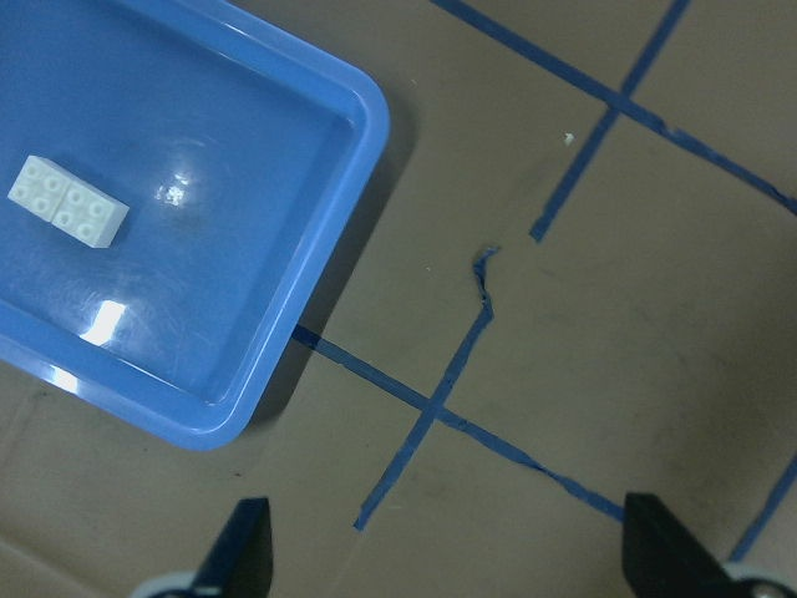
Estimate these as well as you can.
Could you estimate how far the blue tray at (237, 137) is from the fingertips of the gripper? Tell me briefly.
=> That's about 30.4 centimeters.
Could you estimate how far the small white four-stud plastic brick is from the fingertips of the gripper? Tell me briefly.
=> That's about 34.8 centimeters.
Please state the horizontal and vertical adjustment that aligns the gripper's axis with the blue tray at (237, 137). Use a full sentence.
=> Move the gripper 12.2 centimeters to the left and 14.5 centimeters up.
